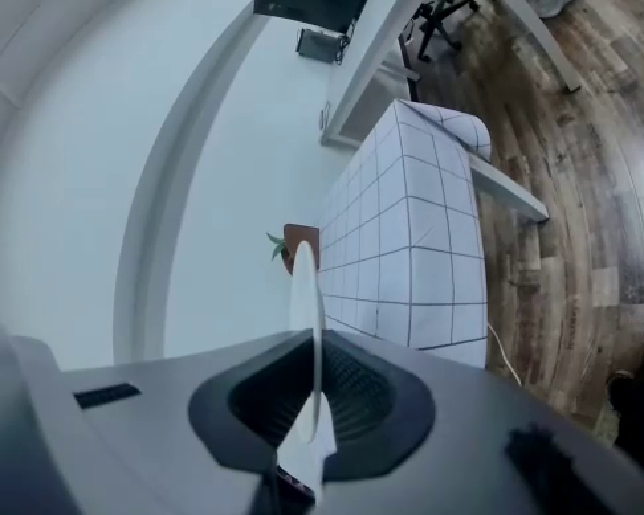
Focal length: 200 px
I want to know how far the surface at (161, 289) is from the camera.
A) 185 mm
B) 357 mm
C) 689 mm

C)

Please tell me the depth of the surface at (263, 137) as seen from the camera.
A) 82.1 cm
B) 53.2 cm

A)

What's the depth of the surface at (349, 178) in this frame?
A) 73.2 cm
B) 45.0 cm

B)

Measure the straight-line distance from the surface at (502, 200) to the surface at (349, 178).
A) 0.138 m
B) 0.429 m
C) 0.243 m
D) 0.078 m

B)

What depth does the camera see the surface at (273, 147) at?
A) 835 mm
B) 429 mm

A)

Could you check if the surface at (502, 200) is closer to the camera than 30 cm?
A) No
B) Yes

A)

